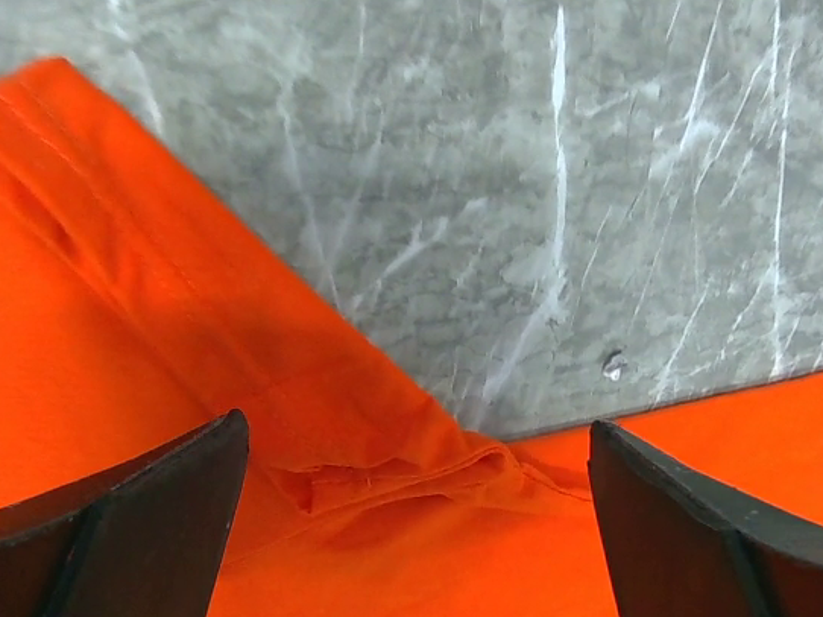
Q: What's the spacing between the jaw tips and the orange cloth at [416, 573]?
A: 3.6 in
